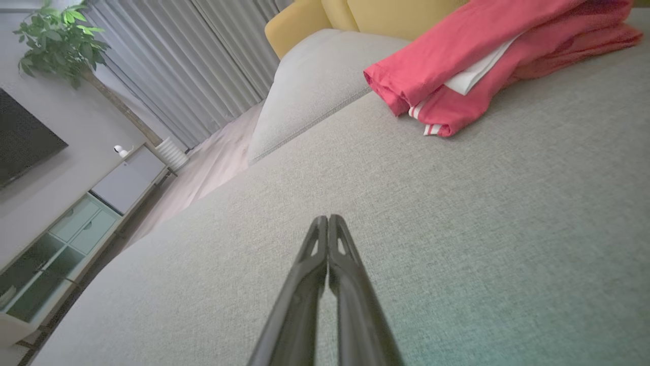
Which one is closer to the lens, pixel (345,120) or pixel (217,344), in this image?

Pixel (217,344)

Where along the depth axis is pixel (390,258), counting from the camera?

Around 17.2cm

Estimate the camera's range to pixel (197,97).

Around 355.7cm

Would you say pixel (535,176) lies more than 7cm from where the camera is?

Yes

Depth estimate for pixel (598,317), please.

Around 10.4cm

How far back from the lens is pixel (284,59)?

Around 199.8cm

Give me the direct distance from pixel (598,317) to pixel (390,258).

Around 10.3cm

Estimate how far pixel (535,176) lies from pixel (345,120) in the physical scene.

Around 25.8cm

